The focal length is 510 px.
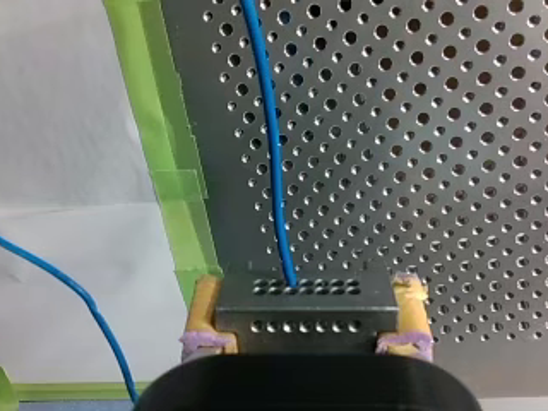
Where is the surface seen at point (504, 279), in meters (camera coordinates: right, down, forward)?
(0.177, 0.057, 0.387)

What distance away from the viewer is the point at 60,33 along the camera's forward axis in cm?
37.9

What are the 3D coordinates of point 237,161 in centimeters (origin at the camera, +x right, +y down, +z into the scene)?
(-2.8, -3.3, 39.1)

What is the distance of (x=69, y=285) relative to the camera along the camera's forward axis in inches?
19.08

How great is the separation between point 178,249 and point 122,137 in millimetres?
101

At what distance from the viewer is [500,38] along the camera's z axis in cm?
31.5

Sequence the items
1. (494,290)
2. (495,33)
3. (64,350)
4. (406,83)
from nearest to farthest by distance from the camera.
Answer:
(495,33) → (406,83) → (494,290) → (64,350)

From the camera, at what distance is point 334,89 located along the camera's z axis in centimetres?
35.0

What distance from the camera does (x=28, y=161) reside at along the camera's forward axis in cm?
43.9

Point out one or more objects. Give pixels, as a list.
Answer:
- dark grey connector (305,312)
- blue cable (273,146)

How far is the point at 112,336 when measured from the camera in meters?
0.498

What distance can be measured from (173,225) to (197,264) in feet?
0.133

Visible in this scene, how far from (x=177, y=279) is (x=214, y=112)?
0.158m

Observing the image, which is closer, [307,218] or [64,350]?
[307,218]

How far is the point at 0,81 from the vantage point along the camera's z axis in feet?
1.346

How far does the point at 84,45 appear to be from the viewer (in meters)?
0.379

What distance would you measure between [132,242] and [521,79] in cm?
32.3

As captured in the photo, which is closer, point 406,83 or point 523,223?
point 406,83
